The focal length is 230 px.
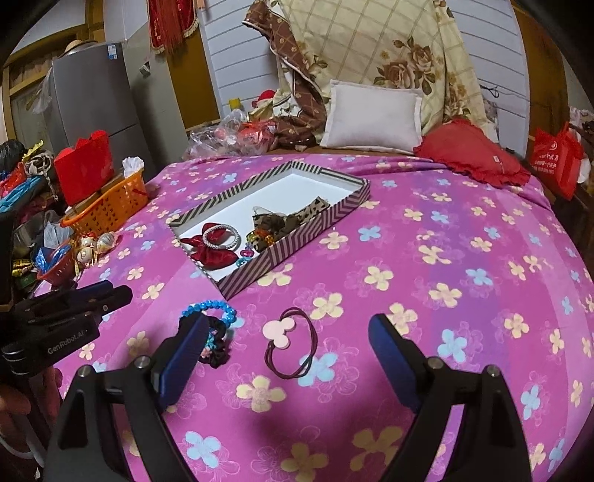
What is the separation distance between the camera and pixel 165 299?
0.970ft

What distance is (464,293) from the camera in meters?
0.216

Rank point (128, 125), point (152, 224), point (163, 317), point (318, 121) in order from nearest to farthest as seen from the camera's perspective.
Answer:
point (163, 317), point (152, 224), point (318, 121), point (128, 125)

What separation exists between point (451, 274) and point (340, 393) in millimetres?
207

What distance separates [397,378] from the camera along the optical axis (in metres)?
0.076

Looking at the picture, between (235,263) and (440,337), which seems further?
(235,263)

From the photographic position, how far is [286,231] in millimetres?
331

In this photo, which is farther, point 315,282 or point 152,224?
point 152,224

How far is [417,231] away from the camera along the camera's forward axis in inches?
12.50

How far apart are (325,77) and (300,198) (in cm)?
78.1

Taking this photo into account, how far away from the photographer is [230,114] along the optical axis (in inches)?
37.55

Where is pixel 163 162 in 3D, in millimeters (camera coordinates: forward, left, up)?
(1595, 1035, 763)

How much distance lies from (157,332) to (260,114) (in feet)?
3.442

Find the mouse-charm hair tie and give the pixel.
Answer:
(290,343)

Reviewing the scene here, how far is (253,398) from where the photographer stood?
180mm

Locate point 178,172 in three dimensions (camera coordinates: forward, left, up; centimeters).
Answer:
(75.8, 41.2, 30.9)

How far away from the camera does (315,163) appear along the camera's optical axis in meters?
0.584

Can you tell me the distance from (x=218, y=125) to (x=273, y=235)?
93.1cm
